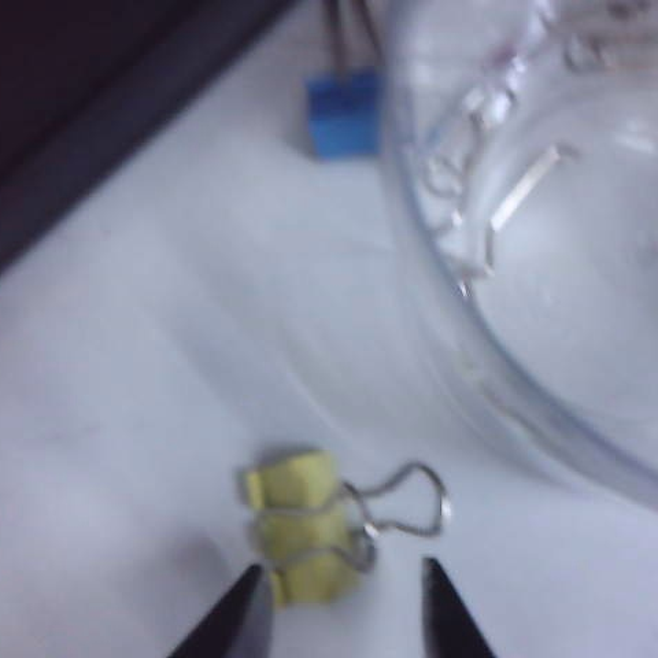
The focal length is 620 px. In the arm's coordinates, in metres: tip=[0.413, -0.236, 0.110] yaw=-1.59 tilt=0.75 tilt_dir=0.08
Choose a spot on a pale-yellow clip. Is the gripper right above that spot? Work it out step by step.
Pale-yellow clip: at (303, 529)
Spot straight below the gripper: (373, 557)
Gap right in the image ≈ -0.013 m
Gap up in the image ≈ 0.005 m
Image right, in the arm's axes = (cos(yaw), sin(yaw)) = (cos(-1.59), sin(-1.59)) = (-0.019, -1.000)
Image up, in the arm's axes = (-sin(yaw), cos(yaw)) = (1.000, -0.019)
Move = gap right × image right + gap up × image up = -0.013 × (-0.019, -1.000) + 0.005 × (1.000, -0.019) = (0.005, 0.013) m
Target = tip + move = (0.413, -0.236) + (0.005, 0.013) = (0.418, -0.223) m
Length of the move = √(0.005² + 0.013²) = 0.014 m
Lined up (within 0.02 m)? 0.014 < 0.02, so yes
